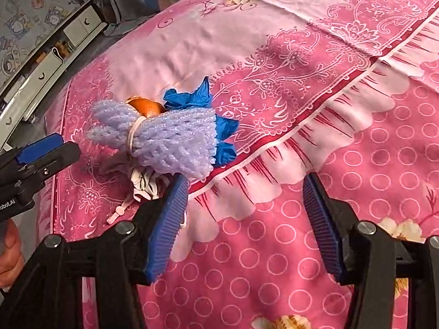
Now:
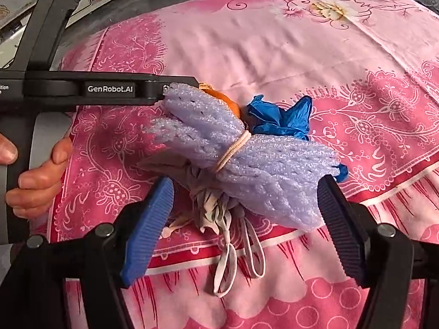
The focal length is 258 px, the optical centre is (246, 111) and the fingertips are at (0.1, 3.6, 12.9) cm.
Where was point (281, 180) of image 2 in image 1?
[165, 142]
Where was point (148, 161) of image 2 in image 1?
[105, 166]
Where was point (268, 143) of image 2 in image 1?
[157, 119]
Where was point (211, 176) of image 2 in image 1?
[133, 157]
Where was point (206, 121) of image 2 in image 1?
[114, 118]
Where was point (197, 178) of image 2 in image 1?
[131, 163]
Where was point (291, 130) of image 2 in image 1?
[186, 106]
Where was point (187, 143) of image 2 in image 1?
[108, 138]
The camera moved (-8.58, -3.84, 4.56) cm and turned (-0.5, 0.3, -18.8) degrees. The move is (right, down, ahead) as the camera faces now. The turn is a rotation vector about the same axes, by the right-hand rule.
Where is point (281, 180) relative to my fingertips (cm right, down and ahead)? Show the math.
In image 1: (165, 142)
Lens distortion: small
Corrected for the turn = (165, 142) rotated by (0.5, -0.3, 18.8) degrees = (158, 112)
Disparity in x = 158 - 281 = -123 px
Pixels from centre = 158 - 246 = -88 px
Depth = (focal length * move right - pixels from centre * move ahead) / disparity = (258 * (-8.58) - (-88) * 4.56) / (-123) = (-2213.64 - (-401.28)) / (-123) = -1812.36 / (-123) = 14.7 cm
Right of the camera: about 2.1 cm
Down from the camera: about 4.1 cm
From the fingertips = (right, down, depth) - fingertips = (2.1, 4.1, 14.7) - (0.1, 3.6, 12.9) = (2.0, 0.5, 1.8) cm
Would closing now pinch that exact spot? no
